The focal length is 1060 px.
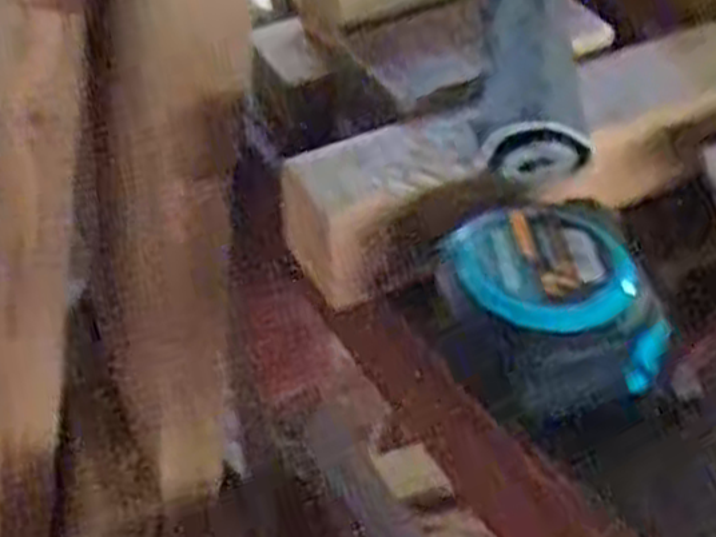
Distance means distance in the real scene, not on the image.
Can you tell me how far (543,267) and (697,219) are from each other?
0.324 feet

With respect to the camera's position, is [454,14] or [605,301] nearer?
[605,301]

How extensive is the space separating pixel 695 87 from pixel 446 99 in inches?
4.53

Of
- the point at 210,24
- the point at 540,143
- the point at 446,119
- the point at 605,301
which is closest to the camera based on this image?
the point at 605,301

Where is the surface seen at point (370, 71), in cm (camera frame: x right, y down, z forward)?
(0.6, -8.6, 45.8)

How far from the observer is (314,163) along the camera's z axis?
0.42 m

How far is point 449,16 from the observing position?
1.538 feet

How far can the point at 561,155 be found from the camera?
39.1 centimetres

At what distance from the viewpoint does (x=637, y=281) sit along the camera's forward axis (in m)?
0.36

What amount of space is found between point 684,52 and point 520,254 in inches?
6.71

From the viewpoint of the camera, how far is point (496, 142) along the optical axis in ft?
1.29

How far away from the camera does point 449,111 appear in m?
0.43

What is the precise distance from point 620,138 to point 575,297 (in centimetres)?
10.5

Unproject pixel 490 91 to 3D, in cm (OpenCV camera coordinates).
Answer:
(5.3, -7.1, 42.5)

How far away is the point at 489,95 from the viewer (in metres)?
0.42

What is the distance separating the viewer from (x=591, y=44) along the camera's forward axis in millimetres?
457

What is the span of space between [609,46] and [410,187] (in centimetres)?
13.5

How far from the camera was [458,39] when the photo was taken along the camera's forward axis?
0.46 meters

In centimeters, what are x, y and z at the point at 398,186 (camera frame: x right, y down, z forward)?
(1.5, -3.1, 39.6)

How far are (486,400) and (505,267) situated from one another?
0.166ft

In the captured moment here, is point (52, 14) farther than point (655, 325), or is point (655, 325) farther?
point (52, 14)

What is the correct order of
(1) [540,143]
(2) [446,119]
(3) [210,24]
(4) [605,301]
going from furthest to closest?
(3) [210,24] → (2) [446,119] → (1) [540,143] → (4) [605,301]

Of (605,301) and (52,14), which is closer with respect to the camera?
(605,301)
